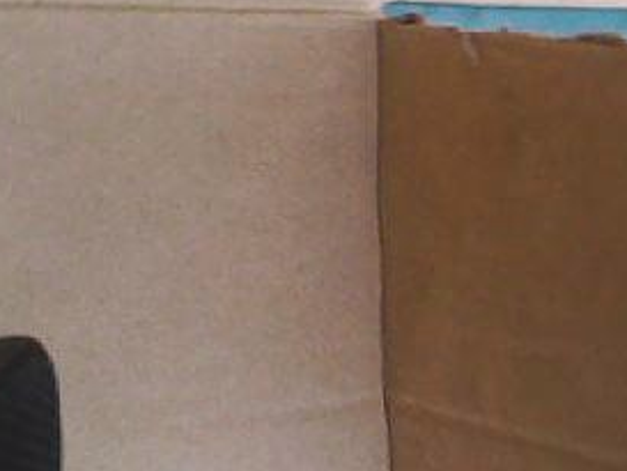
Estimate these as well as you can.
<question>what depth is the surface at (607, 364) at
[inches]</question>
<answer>4.8 inches</answer>
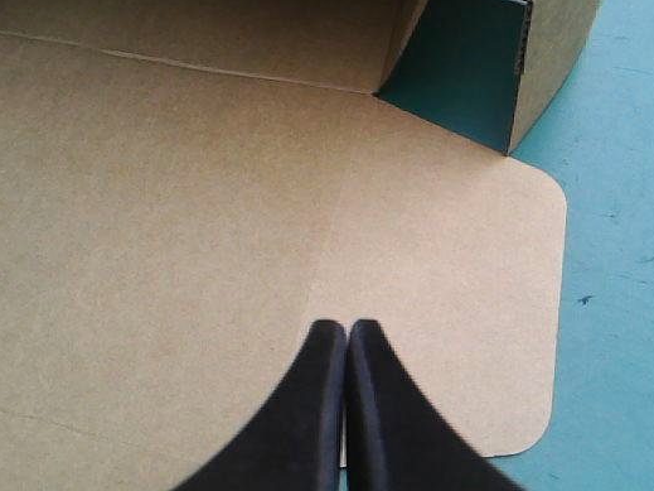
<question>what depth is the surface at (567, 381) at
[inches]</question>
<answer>9.3 inches</answer>
